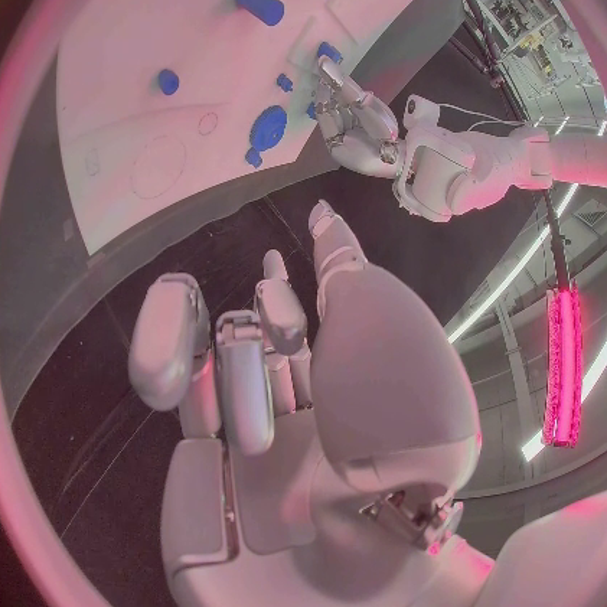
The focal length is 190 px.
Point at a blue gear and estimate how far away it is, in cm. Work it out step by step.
Location: (267, 130)
Endpoints: (257, 148), (280, 109)
Apparent span = √((280 - 257)² + (148 - 109)²) = 45 px
Real span ≈ 5.6 cm
Depth = focal length · real span / apparent span = 190 · 5.6 / 45 = 23.6 cm
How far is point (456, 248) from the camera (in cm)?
101.2
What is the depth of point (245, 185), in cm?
31.9
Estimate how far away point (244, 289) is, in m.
0.751
